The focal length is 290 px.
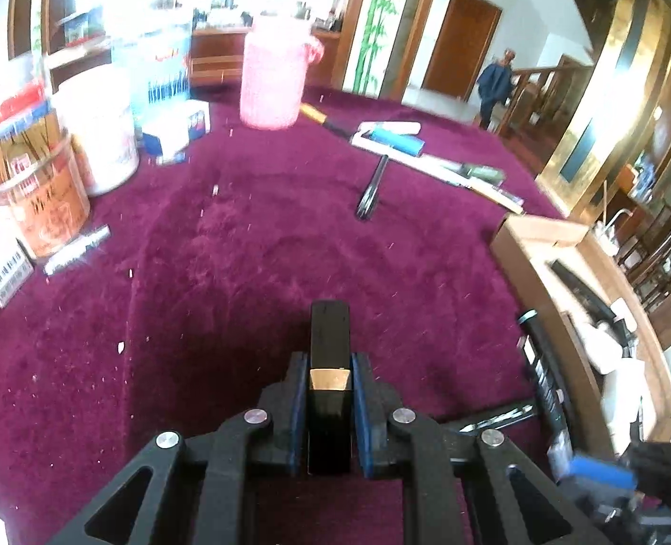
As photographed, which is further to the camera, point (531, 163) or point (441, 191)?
point (531, 163)

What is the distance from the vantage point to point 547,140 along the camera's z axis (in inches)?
87.84

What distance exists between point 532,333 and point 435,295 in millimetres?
92

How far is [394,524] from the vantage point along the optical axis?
107 millimetres

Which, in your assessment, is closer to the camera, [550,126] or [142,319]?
[142,319]

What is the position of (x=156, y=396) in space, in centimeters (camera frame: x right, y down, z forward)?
(-9.6, 6.5, 12.5)

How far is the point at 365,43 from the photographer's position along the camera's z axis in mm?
921

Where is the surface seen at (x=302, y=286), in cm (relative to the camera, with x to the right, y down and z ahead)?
(-2.1, 0.9, 19.1)

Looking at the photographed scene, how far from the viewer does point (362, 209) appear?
246 mm

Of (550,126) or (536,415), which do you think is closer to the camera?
(536,415)

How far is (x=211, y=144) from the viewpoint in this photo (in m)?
0.285

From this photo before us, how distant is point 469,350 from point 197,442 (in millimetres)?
179

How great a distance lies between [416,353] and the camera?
0.578 feet

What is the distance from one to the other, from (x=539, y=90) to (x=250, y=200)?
12.400 ft

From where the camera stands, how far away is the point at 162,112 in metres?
0.252

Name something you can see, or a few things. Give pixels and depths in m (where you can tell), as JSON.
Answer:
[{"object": "pink cup", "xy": [274, 71], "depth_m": 0.266}, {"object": "dark pen", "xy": [371, 189], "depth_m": 0.267}, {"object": "gold band", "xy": [330, 379]}, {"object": "maroon tablecloth", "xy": [272, 256], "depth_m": 0.202}]

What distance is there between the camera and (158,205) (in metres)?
0.212

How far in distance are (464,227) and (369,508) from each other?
0.854ft
